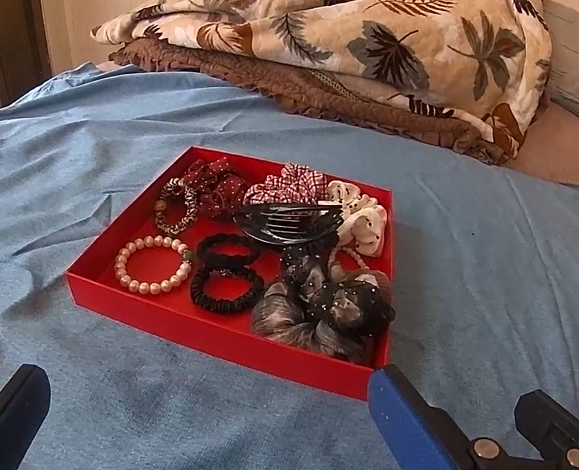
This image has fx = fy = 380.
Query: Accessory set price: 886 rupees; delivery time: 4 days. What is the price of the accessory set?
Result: The accessory set costs 886 rupees.
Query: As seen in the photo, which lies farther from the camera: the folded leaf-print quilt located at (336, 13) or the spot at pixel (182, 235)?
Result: The folded leaf-print quilt located at (336, 13).
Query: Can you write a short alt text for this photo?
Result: A shallow box holding hair accessories and beaded bracelets sits on a bed with a blue sheet.
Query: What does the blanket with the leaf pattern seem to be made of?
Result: It seems to be made of soft fabric.
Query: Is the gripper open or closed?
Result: The gripper appears to be open, with its dark fingers spread apart at the bottom of the view.
